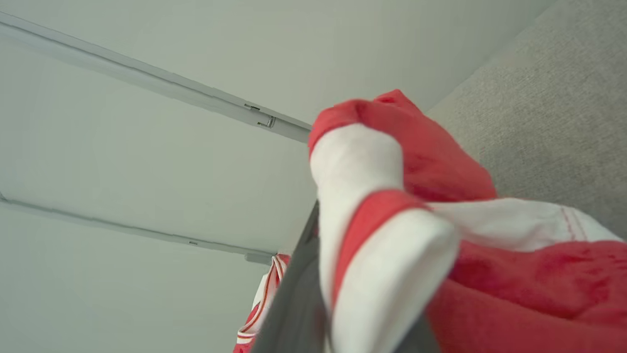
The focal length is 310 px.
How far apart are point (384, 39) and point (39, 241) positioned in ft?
4.543

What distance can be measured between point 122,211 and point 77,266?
0.315m

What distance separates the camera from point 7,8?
484mm

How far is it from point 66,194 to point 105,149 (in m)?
0.395

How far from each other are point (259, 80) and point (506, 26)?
41.7 cm

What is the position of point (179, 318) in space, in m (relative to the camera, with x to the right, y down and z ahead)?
(-0.542, 0.581, 1.307)

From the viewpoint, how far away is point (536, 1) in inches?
15.82

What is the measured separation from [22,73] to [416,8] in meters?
0.720

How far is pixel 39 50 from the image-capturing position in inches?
21.60

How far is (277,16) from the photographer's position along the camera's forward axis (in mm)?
471

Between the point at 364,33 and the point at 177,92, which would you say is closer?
the point at 364,33

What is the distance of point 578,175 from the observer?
152 millimetres

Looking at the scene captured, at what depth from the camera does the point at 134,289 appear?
1267mm

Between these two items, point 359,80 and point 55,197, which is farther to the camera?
point 55,197

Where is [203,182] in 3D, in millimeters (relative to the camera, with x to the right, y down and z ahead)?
(-312, 18, 916)

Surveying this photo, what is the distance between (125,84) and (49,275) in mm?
989

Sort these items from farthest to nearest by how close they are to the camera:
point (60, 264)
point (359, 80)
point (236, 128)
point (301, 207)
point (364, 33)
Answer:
point (60, 264), point (301, 207), point (236, 128), point (359, 80), point (364, 33)

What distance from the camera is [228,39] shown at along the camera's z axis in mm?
516

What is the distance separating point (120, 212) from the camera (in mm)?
1143

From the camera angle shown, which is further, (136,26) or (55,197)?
(55,197)

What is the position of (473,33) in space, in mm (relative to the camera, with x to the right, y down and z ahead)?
(244, -219, 453)

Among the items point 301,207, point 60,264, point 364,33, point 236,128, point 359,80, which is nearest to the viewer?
point 364,33

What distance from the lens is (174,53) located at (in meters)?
0.549
